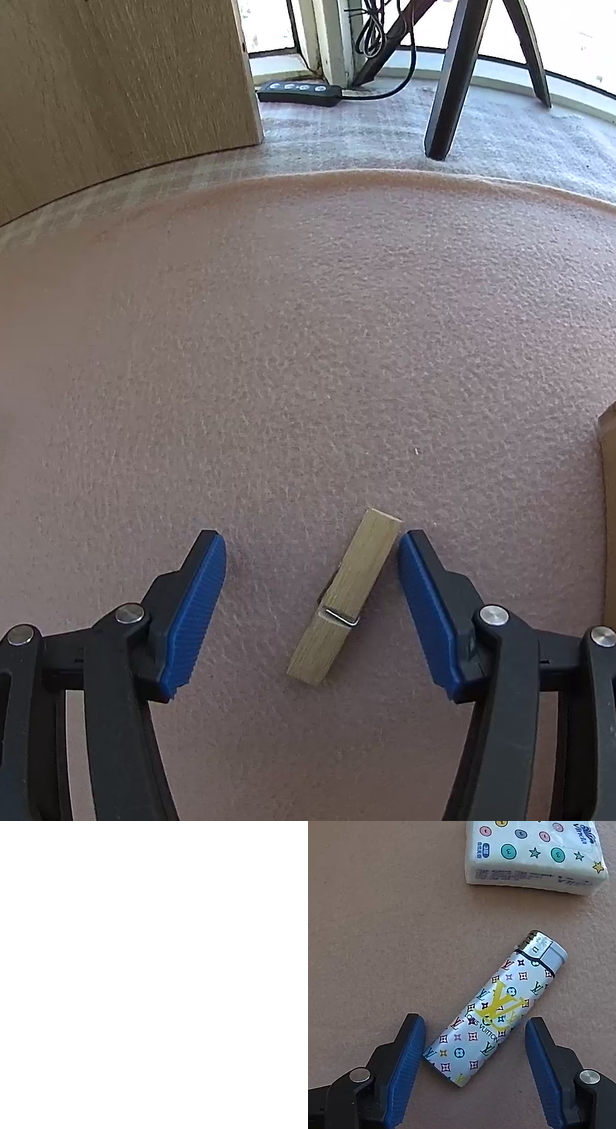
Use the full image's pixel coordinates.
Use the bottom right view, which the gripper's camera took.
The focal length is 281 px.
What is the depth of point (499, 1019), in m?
0.118
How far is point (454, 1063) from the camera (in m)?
0.111
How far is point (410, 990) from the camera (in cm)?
13.0
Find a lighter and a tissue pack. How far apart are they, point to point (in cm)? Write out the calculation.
Lighter: at (496, 1007), depth ≈ 12.0 cm
Tissue pack: at (532, 843), depth ≈ 12.9 cm
Difference across the image ≈ 8.0 cm
Depth difference = 12.9 − 12.0 = 0.9 cm
Straight-line distance = √(difference across the image² + depth difference²) = √(8.0² + 0.9²) = 8.1 cm
